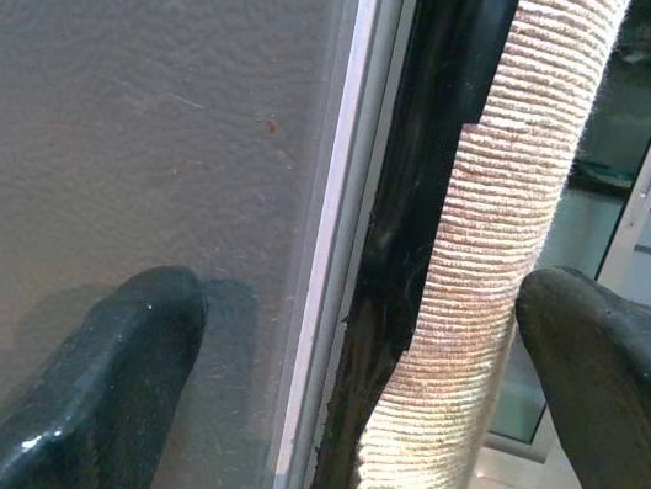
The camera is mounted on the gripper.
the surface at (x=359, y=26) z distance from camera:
0.079 m.
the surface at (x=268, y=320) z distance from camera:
0.102 m.
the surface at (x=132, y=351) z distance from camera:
0.070 m.
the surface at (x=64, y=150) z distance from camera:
0.099 m.
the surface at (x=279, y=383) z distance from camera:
0.107 m.
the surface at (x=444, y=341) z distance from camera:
0.098 m.
